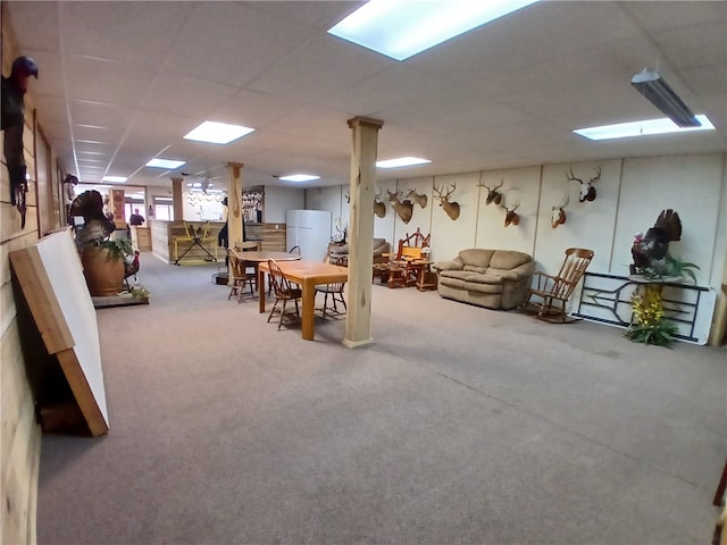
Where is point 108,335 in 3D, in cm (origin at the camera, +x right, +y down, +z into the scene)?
(-281, 69, 415)

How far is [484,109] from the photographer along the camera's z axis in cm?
324

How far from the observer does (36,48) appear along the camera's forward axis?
2.25 m

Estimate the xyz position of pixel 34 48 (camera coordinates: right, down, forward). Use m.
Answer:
(-1.96, -1.34, 2.25)

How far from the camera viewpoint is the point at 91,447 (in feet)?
7.16

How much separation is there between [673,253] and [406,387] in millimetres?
4284

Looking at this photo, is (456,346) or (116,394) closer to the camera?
(116,394)

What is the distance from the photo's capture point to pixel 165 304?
5602 millimetres

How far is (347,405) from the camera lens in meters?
2.77

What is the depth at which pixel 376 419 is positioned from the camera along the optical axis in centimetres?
260

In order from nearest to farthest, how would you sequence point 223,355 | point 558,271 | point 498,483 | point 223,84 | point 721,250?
point 498,483 → point 223,84 → point 223,355 → point 721,250 → point 558,271

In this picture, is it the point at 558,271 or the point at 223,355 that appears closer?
the point at 223,355

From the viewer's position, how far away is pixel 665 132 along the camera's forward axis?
12.5ft

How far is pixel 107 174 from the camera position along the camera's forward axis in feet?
30.0

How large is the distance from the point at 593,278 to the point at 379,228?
5.01 metres

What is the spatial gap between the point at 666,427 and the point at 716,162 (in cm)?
380

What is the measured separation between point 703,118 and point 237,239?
6546 millimetres

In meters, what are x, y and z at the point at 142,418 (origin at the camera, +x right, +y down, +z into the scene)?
(-1.47, 0.97, 2.51)

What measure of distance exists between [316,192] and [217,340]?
8217 mm

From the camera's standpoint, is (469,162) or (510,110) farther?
(469,162)

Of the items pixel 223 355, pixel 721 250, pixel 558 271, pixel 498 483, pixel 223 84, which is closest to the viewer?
pixel 498 483

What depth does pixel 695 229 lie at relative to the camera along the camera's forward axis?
15.6 ft

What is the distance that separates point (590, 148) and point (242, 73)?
4.20m
